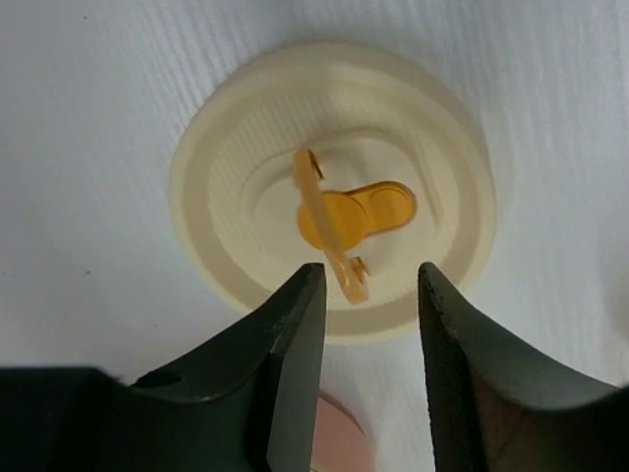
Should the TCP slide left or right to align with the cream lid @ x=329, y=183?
left
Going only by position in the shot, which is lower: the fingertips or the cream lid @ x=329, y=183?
the fingertips
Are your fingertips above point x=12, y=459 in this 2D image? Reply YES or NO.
YES
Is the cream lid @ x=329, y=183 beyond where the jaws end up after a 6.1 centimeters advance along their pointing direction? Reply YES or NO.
NO
